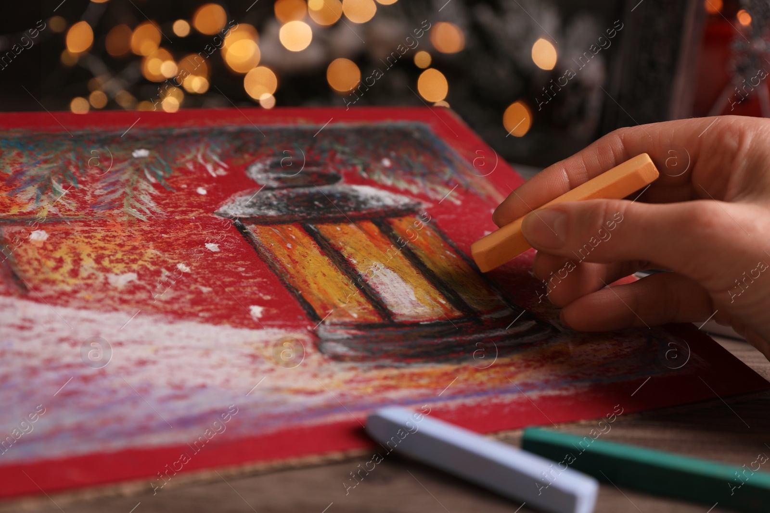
**Question:** From the camera, how far is the orange pastel stick at x=587, y=190?
**Answer:** ~12.4 inches

**Question:** How long do you think the orange pastel stick at x=587, y=190 is?
**Answer:** ~2.4 inches

